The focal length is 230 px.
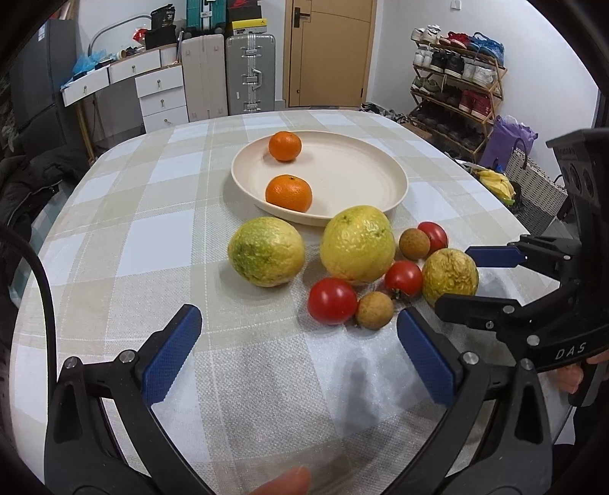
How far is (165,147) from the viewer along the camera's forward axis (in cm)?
39.2

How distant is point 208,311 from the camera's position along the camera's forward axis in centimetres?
17.0

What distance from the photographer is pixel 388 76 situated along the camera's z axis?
7.924 ft

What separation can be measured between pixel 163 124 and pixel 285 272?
2.20 m

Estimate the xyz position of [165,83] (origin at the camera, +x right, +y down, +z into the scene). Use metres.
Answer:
(-1.123, -1.307, 1.401)

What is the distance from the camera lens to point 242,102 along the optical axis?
179.7cm

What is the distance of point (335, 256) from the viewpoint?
0.17 metres

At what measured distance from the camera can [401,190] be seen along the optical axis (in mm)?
265

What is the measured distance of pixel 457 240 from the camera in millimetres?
240

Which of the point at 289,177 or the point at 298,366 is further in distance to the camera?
the point at 289,177

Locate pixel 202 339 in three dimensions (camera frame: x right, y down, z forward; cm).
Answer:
(-7.2, 7.5, 15.3)

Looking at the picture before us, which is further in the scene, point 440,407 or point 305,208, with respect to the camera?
point 305,208

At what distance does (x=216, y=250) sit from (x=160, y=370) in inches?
6.19

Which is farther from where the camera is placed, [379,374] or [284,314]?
[284,314]

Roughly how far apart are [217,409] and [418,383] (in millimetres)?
144

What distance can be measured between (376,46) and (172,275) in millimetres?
3687

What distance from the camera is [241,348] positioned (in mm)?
152

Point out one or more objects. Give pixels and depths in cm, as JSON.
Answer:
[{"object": "shoe rack", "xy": [457, 87], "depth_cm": 127.0}, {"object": "cream plate", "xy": [396, 190], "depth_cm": 27.7}]
